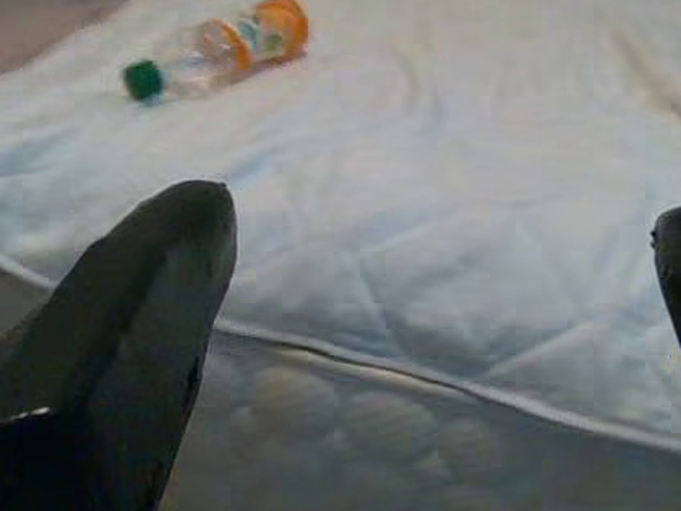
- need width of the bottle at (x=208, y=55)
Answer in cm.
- 5.5 centimetres
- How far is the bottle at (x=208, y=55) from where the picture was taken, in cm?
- Somewhere near 56.9 centimetres.
